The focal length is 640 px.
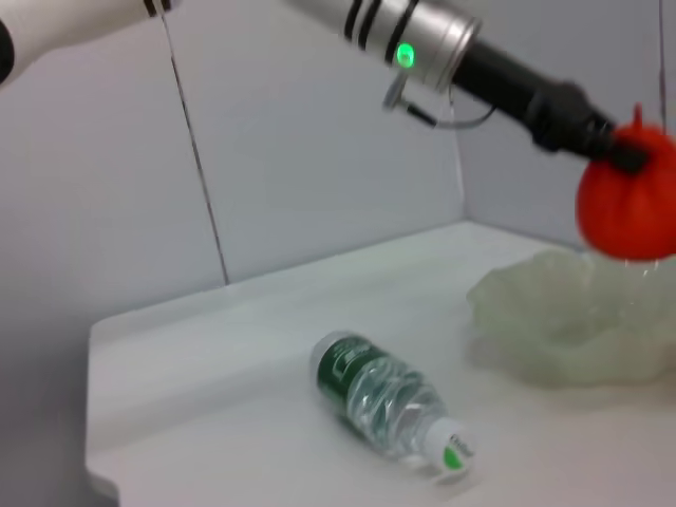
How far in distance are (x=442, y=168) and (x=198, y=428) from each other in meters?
0.628

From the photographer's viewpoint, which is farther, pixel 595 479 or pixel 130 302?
pixel 130 302

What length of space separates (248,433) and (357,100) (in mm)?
585

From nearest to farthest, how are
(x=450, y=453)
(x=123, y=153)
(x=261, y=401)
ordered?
1. (x=450, y=453)
2. (x=261, y=401)
3. (x=123, y=153)

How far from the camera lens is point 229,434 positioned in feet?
1.753

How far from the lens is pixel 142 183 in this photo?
0.884 meters

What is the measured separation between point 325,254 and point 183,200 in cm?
23.4

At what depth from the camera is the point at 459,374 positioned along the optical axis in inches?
22.31

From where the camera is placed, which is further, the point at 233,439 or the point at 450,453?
the point at 233,439

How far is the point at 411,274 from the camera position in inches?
33.57

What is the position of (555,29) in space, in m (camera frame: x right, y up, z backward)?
(0.249, 0.269, -0.767)

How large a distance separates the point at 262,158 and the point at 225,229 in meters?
0.118

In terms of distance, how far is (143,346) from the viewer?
0.759 metres

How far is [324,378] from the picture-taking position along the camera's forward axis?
0.508 meters

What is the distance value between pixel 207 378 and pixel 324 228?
1.319 ft

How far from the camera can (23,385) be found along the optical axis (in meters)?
0.878

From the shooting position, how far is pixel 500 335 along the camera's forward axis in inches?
21.47

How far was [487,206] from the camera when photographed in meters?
1.001

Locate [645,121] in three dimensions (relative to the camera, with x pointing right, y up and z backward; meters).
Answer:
(0.317, 0.140, -0.681)

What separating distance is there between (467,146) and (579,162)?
24.4 cm

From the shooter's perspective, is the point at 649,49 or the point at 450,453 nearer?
the point at 450,453

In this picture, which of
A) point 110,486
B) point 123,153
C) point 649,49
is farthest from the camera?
point 123,153

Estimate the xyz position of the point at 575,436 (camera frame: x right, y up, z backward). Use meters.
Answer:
(0.161, -0.127, -0.452)
